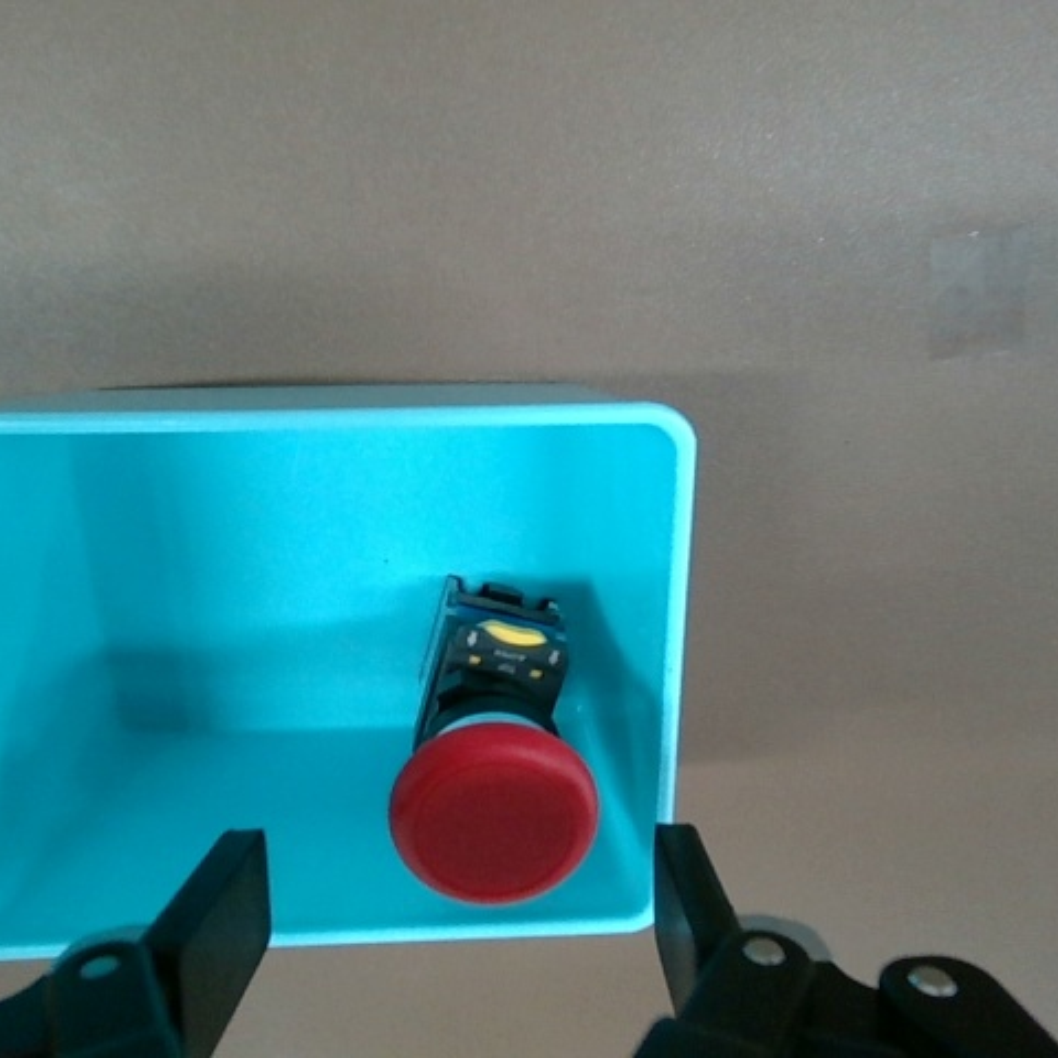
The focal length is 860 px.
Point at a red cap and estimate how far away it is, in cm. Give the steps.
Position in the image: (492, 799)
Opposite edges: (391, 812), (598, 812)
Size in pixels = 598 − 391 = 207 px
Actual size ≈ 3.7 cm
Depth = focal length × actual size ÷ size in pixels = 860 × 3.7 ÷ 207 = 15.4 cm
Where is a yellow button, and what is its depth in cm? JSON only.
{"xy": [512, 633], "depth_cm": 18.1}
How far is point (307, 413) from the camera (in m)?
0.135
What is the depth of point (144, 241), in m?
0.189
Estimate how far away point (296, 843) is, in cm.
19.1
